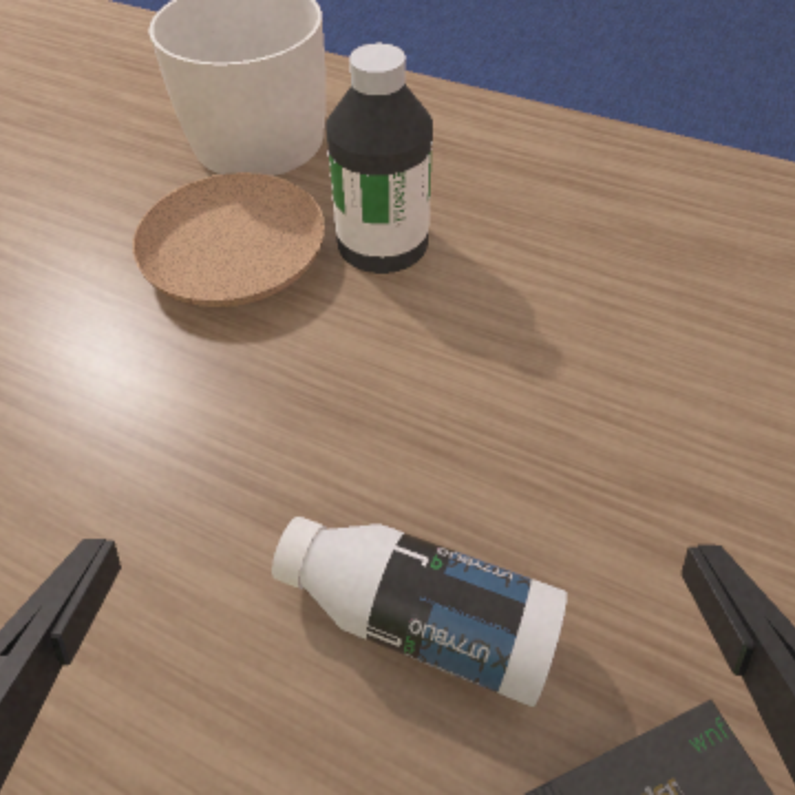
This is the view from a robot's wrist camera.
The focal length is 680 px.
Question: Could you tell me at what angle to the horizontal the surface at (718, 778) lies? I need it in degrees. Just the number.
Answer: 0

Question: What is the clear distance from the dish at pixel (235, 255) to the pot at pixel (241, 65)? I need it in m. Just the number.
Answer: 0.018

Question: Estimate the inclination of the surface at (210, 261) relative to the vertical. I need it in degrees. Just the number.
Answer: 90

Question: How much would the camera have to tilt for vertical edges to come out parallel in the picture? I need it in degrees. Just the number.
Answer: 54

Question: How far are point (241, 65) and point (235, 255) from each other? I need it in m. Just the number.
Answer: 0.121

